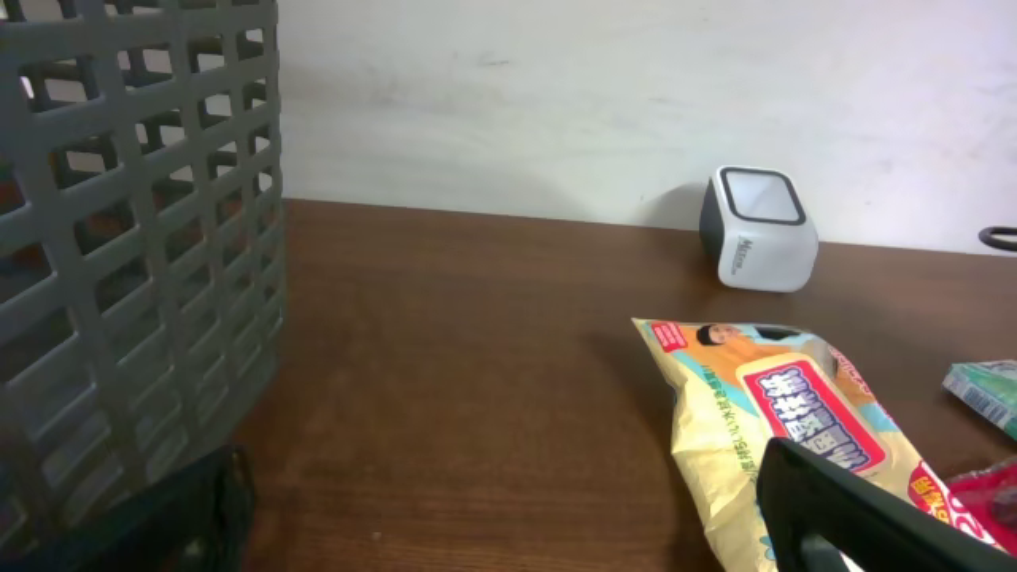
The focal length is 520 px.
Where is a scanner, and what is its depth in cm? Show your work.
Position in the image: (761, 231)
Opposite edges: (699, 222), (818, 236)
Size in the image = sqrt((818 - 699)^2 + (236 - 222)^2) = 120 px
True size: about 11.7 cm
Depth = focal length * true size / size in the image = 520 * 11.7 / 120 = 50.7 cm
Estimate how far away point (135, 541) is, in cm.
6.7
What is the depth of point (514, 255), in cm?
54.4
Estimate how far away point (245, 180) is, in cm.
26.2
